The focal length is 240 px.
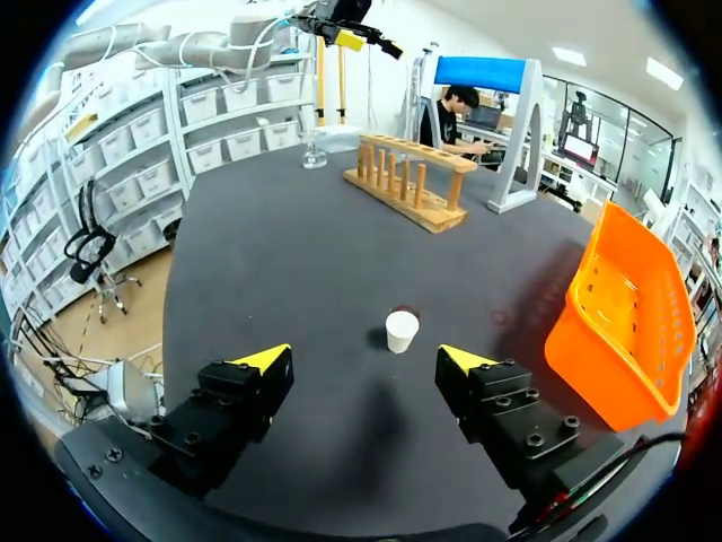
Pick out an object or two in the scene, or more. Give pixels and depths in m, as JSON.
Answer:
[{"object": "small white stopper", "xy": [399, 331], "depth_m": 0.146}]

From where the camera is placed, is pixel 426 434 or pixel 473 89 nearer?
pixel 426 434

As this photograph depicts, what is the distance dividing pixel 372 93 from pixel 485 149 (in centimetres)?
166.1

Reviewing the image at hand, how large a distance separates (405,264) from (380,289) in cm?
4.3

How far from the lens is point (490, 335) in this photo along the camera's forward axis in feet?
0.54

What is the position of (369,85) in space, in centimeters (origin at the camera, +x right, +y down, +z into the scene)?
(4.3, -203.8, 217.6)

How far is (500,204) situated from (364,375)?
1.051ft

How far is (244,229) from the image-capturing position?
0.30m

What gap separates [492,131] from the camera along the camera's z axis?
1578 millimetres

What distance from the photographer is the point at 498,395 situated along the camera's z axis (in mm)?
59

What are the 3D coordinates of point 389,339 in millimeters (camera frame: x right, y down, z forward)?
(16, 51, 153)

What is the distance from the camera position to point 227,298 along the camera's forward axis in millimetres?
202

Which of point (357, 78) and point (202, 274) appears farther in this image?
point (357, 78)

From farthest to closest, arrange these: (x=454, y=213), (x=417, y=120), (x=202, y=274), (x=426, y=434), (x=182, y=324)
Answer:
(x=417, y=120) > (x=454, y=213) > (x=202, y=274) > (x=182, y=324) > (x=426, y=434)

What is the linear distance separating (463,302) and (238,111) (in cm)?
195.2

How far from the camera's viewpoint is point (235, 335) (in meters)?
0.17

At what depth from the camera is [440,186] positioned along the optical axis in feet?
1.32

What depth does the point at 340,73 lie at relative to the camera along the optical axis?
5.364ft
